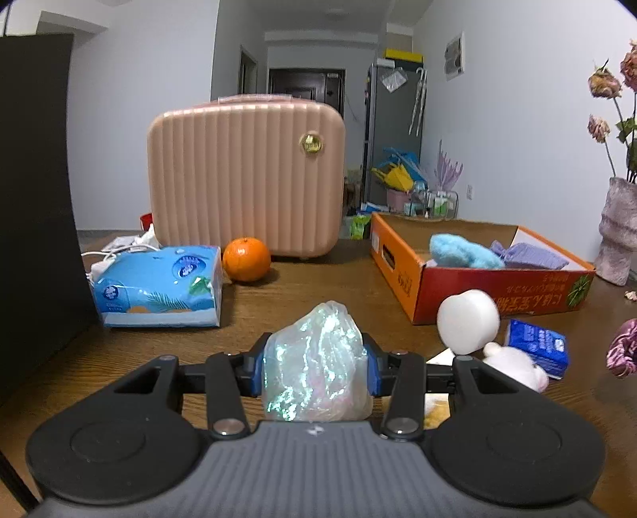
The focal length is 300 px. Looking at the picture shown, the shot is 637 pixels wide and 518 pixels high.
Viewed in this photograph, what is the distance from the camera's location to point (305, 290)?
374 mm

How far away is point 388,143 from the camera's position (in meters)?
2.71

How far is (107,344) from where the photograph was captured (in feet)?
0.79

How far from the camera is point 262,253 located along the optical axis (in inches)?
14.87

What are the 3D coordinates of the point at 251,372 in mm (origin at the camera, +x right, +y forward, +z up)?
(-24, 102, -39)

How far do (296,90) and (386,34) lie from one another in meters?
1.75

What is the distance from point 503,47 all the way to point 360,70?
334.8 cm

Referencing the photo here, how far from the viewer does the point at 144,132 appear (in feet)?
7.36

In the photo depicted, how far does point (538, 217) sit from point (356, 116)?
3779 millimetres

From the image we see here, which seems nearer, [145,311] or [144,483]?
[144,483]

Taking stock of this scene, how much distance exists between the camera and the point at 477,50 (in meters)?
1.32

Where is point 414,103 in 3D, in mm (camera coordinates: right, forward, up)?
(962, 2518, 1611)

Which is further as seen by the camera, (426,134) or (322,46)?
(322,46)

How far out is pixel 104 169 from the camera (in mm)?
2369

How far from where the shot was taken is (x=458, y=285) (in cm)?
28.7

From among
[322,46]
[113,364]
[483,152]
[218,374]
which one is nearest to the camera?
[218,374]

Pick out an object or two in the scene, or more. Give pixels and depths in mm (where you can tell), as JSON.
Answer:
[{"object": "dark panel", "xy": [36, 199]}, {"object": "pink suitcase", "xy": [245, 175], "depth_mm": 393}, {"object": "iridescent plastic pouch", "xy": [315, 359], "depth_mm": 117}, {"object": "blue tissue pack", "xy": [159, 285], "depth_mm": 263}]

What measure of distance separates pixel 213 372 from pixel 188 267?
0.22 metres
